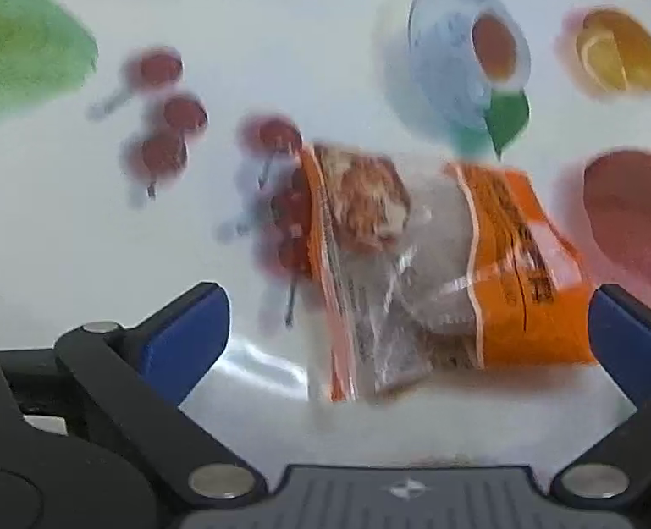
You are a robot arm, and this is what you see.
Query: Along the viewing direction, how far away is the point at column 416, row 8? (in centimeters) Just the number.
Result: 29.9
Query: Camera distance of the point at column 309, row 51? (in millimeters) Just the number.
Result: 270
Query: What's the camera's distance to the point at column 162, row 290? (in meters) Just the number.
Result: 0.207
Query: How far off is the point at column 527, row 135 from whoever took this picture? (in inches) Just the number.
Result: 11.0
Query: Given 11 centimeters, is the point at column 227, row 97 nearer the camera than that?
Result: Nope
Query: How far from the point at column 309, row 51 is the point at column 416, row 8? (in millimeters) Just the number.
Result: 70
